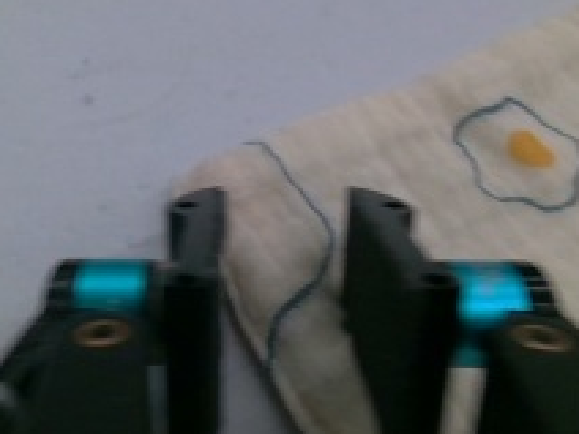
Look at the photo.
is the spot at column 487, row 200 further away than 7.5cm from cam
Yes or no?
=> Yes.
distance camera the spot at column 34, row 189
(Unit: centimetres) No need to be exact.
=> 12cm.
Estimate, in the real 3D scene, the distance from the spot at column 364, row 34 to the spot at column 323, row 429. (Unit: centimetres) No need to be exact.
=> 10cm.
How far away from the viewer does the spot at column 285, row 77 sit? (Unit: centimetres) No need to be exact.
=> 14cm.
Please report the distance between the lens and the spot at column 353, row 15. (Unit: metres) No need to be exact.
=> 0.16m.
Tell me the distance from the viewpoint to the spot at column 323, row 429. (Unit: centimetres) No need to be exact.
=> 9cm.
